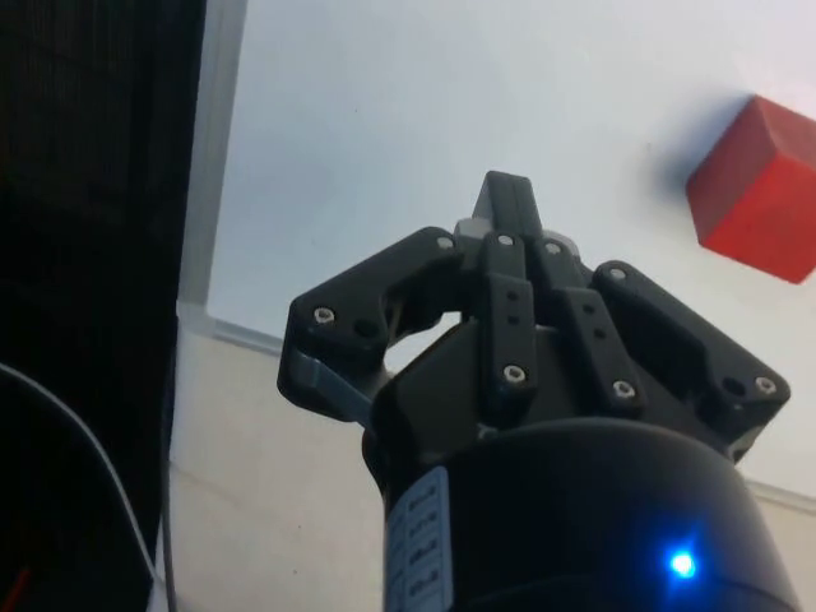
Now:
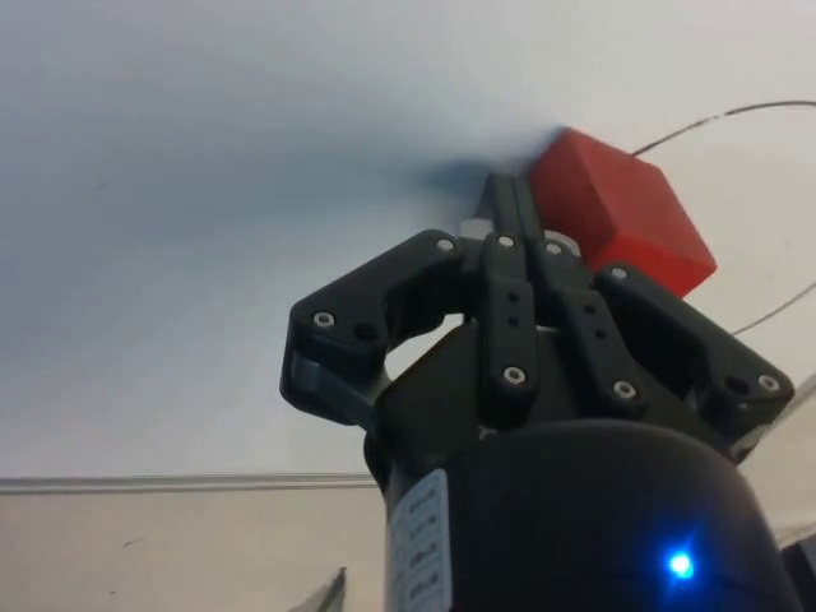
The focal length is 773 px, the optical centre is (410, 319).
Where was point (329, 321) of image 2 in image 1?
moved
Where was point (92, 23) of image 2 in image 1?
out of view
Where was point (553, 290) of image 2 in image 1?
moved
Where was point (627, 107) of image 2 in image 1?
out of view
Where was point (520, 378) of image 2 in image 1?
moved
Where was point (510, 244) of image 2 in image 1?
moved
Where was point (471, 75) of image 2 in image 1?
out of view
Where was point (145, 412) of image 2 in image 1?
hidden
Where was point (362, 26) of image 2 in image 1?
out of view
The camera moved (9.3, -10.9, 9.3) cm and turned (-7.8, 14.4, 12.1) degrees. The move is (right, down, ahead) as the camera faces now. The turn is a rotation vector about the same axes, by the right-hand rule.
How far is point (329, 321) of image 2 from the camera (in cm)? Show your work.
Same point in image 1: it moved, so can't triangulate
Depth ~ 15.3 cm
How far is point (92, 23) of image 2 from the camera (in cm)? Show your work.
Same point in image 1: out of view, so can't triangulate
Depth ~ 21.5 cm
